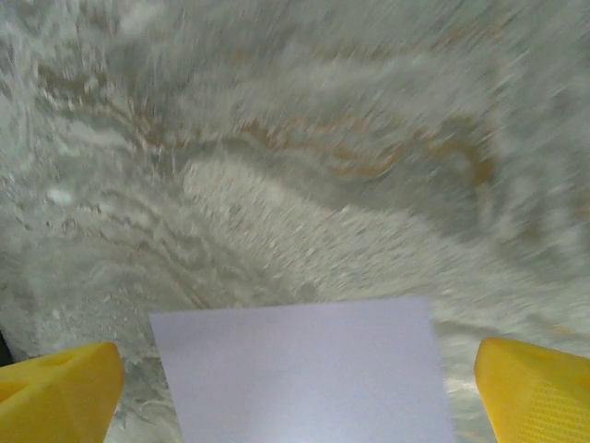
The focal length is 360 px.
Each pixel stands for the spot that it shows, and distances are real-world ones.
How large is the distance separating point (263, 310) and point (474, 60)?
0.160 metres

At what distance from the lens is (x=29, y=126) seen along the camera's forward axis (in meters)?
0.286

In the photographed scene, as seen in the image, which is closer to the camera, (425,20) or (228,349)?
(425,20)

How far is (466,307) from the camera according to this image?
0.155 m

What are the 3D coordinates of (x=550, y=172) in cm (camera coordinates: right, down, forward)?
(9.4, -1.8, 13.2)

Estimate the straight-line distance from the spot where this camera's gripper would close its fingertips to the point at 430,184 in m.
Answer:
0.097

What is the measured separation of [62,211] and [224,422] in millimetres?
205

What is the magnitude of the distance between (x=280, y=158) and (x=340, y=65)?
0.171 ft

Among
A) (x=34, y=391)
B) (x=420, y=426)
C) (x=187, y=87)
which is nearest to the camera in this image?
(x=34, y=391)

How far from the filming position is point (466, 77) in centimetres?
13.9

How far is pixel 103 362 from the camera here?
86 millimetres

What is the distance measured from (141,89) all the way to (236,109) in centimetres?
7.3

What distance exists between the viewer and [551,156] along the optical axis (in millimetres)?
131

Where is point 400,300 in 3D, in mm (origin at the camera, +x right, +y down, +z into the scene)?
(49, 37, 169)

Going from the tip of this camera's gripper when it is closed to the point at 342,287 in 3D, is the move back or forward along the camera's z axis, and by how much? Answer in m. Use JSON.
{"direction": "forward", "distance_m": 0.088}

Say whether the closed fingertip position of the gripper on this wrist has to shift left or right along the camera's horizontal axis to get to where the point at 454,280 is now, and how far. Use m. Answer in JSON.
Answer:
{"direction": "right", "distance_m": 0.068}

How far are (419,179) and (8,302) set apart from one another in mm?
413

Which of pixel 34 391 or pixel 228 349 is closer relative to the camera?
pixel 34 391

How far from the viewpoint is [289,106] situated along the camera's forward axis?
177mm

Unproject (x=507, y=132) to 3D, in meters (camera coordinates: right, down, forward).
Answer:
(0.081, -0.034, 0.136)

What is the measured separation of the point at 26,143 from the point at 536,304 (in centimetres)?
36.4

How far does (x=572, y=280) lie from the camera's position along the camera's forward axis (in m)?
0.135

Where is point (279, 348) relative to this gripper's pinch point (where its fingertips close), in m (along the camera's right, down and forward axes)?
(-0.011, 0.038, 0.115)

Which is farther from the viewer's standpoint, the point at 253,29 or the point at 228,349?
the point at 228,349

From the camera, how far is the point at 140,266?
0.830ft

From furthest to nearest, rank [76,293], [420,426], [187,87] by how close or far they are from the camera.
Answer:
[76,293] → [187,87] → [420,426]

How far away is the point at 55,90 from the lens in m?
0.261
